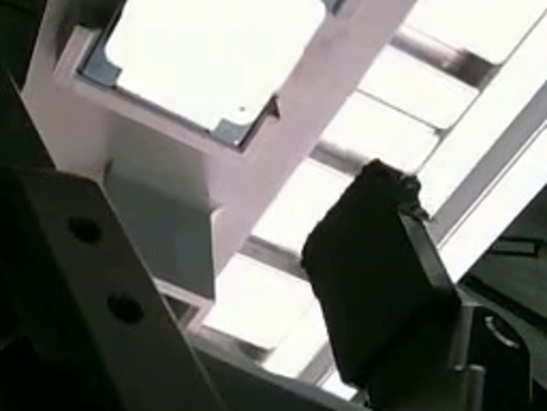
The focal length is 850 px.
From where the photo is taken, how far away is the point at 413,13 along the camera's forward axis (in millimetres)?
228

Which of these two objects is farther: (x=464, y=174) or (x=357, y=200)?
(x=464, y=174)

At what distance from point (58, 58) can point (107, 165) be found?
0.117 feet

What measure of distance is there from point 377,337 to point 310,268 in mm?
24

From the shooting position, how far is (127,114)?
21.5cm

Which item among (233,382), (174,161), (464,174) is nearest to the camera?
(233,382)

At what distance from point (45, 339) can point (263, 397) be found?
2.4 centimetres

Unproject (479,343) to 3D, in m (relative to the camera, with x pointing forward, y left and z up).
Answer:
(0.118, -0.026, -0.018)

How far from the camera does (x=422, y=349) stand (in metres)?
0.129

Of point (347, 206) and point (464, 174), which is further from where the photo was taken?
point (464, 174)

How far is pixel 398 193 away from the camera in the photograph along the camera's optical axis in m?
0.150

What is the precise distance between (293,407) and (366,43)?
0.149m

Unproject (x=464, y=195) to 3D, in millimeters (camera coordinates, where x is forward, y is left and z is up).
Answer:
(265, -56, 3)

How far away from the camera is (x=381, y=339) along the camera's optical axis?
0.133 metres

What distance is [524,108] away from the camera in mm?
250

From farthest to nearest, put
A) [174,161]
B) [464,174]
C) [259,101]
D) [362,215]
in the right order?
[464,174], [174,161], [259,101], [362,215]

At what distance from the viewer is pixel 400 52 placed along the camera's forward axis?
23.5cm

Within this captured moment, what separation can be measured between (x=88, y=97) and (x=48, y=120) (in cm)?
2.4

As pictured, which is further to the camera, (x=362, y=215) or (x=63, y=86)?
(x=63, y=86)

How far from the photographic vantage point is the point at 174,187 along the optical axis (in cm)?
24.5

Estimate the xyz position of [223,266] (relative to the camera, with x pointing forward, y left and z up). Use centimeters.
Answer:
(26.5, 1.6, -1.9)

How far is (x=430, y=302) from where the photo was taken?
0.426ft

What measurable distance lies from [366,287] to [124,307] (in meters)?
0.067
